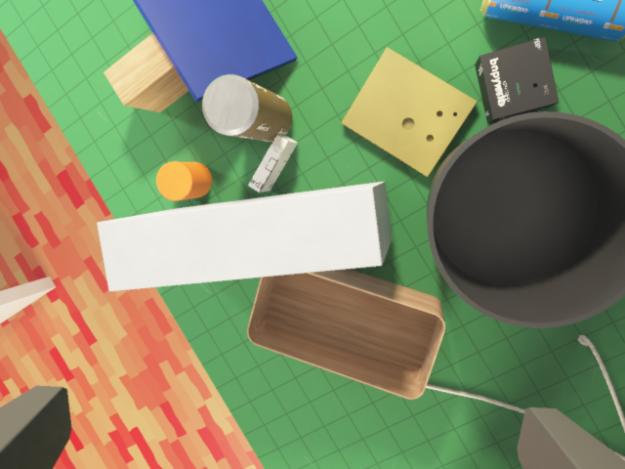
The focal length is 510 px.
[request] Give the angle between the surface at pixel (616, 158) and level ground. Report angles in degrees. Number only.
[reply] 90
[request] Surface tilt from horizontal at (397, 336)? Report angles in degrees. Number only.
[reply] 0
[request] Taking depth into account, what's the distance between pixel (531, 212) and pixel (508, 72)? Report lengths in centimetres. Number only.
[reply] 15
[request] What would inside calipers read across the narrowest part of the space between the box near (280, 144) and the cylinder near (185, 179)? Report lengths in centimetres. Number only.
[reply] 6
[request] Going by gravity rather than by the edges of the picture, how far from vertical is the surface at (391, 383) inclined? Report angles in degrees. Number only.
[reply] 0
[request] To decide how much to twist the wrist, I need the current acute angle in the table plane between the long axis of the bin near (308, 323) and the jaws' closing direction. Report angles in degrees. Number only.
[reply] 13
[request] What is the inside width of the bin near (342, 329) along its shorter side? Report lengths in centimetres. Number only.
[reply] 9
